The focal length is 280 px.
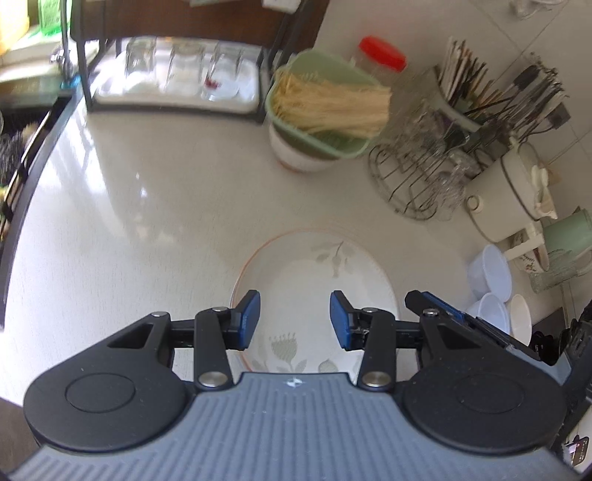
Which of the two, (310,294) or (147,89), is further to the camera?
(147,89)

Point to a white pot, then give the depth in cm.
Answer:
(511, 185), 43.8 cm

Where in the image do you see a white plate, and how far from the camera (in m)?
(315, 281), 0.325 m

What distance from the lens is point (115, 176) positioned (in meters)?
0.29

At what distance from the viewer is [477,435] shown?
3.5 centimetres

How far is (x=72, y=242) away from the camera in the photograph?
23.8cm

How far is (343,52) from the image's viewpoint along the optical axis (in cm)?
44.5

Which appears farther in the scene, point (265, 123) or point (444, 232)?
point (444, 232)

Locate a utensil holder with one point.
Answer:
(466, 100)

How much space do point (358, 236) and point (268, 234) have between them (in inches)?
5.23

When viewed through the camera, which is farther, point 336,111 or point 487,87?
point 487,87

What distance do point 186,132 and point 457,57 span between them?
470 millimetres

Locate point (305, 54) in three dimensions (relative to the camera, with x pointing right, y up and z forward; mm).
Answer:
(12, 237, 315)

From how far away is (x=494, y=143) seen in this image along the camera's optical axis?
623 mm

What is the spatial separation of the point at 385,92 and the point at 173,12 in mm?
317

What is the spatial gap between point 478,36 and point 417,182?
1.224 feet

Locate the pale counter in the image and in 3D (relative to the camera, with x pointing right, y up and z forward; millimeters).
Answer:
[148, 207], at (-174, 29, 293)

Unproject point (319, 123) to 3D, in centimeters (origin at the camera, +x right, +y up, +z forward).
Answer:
(2.8, 13.3, 32.0)

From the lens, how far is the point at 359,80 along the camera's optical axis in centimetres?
33.0

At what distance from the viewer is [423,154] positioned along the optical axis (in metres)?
0.44

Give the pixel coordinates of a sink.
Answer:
(22, 148)

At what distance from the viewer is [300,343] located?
288 millimetres
